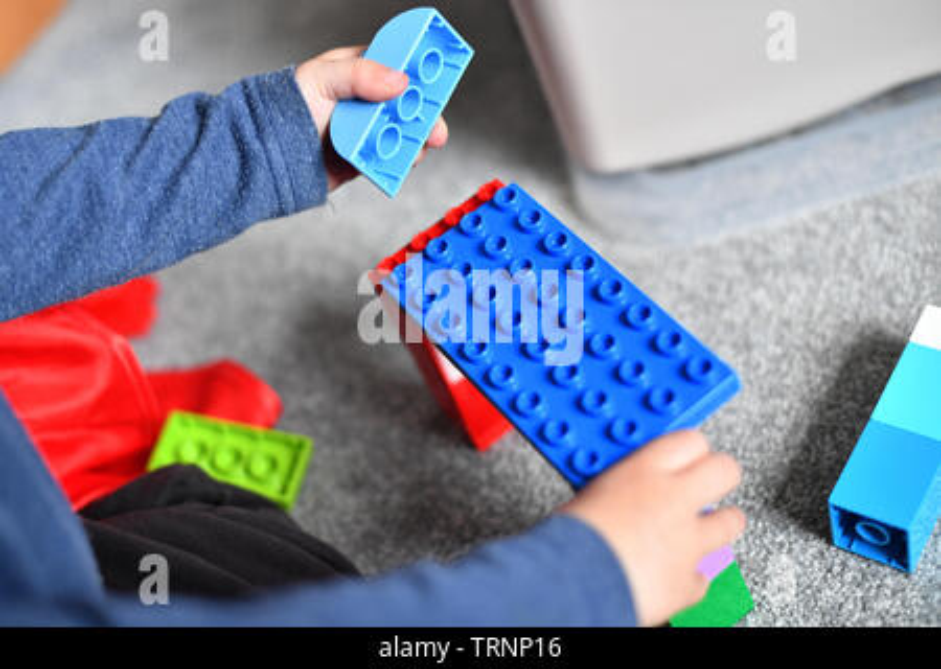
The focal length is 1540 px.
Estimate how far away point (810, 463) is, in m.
0.64
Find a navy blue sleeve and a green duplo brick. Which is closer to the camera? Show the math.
Navy blue sleeve: pixel (446, 592), depth ≈ 48.5 cm
Green duplo brick: pixel (237, 454), depth ≈ 70.2 cm
Compare the depths: 48.5 < 70.2
Answer: navy blue sleeve
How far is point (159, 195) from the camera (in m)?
0.58
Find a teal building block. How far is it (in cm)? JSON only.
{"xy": [408, 111], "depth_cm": 58.1}
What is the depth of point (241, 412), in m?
0.72
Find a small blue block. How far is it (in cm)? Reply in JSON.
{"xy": [563, 356], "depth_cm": 55.2}
